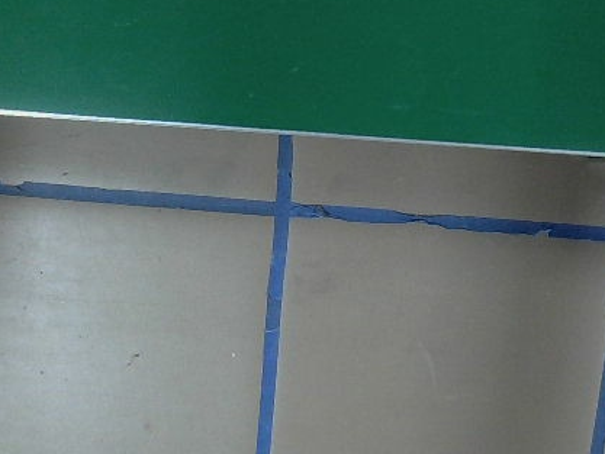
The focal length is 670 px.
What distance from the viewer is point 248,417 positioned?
47.1 cm

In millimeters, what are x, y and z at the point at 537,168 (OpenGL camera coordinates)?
(158, 39, -457)

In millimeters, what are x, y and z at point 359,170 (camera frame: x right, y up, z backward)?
(38, 38, -457)

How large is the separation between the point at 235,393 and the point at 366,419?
94mm

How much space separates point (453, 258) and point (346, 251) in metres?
0.074

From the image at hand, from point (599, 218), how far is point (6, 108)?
0.381 m

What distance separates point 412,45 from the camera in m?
0.381

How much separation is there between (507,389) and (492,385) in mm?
11

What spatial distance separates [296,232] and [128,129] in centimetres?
13.1

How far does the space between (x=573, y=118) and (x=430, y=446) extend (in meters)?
0.243

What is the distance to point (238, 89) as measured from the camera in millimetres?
381

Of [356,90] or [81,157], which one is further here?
[81,157]

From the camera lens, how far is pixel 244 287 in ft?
1.520

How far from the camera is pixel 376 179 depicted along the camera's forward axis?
0.457 metres

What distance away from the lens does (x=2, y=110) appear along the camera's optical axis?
1.257 ft

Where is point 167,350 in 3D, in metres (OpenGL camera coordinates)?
(-0.094, -0.086, -0.467)

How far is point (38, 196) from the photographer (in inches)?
18.03

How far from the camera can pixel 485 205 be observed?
18.07 inches

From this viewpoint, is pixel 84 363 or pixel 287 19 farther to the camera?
pixel 84 363

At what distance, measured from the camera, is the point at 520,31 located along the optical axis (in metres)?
0.381

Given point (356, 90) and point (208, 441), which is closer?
point (356, 90)
